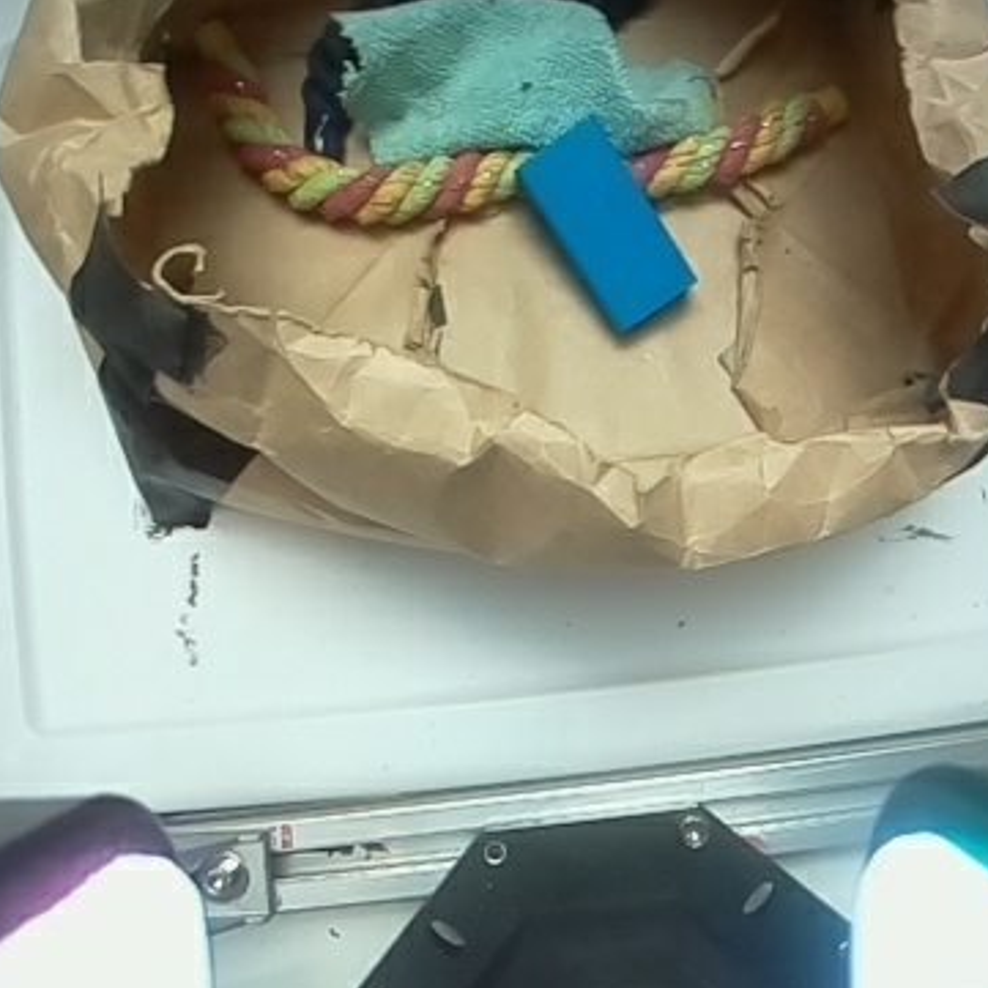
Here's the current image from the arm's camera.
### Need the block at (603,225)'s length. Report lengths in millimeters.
64 millimeters

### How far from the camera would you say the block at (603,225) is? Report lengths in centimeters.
28.6 centimeters

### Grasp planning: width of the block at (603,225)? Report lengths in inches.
1.3 inches

